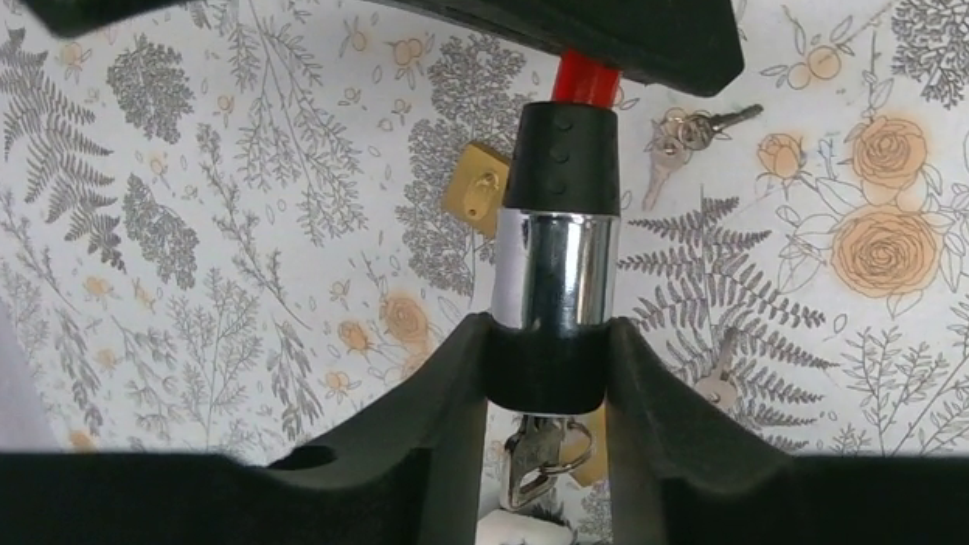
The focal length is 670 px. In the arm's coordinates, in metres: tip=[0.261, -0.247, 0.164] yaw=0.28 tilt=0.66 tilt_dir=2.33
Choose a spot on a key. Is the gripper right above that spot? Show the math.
Key: at (704, 126)
Spot straight below the gripper: (549, 325)
Error right in the picture ≈ 0.011 m
Error up in the picture ≈ 0.027 m
Picture right, in the arm's axes = (cos(yaw), sin(yaw)) = (cos(0.28), sin(0.28)) = (0.961, 0.276)
Picture up, in the arm's axes = (-sin(yaw), cos(yaw)) = (-0.276, 0.961)
Move = error right × picture right + error up × picture up = 0.011 × (0.961, 0.276) + 0.027 × (-0.276, 0.961) = (0.003, 0.029) m
Target = tip + move = (0.261, -0.247) + (0.003, 0.029) = (0.264, -0.218) m
Distance to move = √(0.003² + 0.029²) = 0.029 m
Lined up (within 0.02 m)? 0.029 ≥ 0.02, so no
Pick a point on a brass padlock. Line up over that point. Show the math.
Brass padlock: at (475, 188)
Spot straight below the gripper: (549, 325)
Error right in the picture ≈ -0.089 m
Error up in the picture ≈ -0.005 m, after correcting for the viewing angle (in raw pixels, the point is above the landing spot)
Picture right, in the arm's axes = (cos(yaw), sin(yaw)) = (cos(0.28), sin(0.28)) = (0.961, 0.276)
Picture up, in the arm's axes = (-sin(yaw), cos(yaw)) = (-0.276, 0.961)
Move = error right × picture right + error up × picture up = -0.089 × (0.961, 0.276) + (-0.005) × (-0.276, 0.961) = (-0.084, -0.029) m
Target = tip + move = (0.261, -0.247) + (-0.084, -0.029) = (0.177, -0.276) m
Distance to move = √((-0.084)² + (-0.029)²) = 0.089 m
Lined up to begin with (within 0.02 m)? 0.089 ≥ 0.02, so no
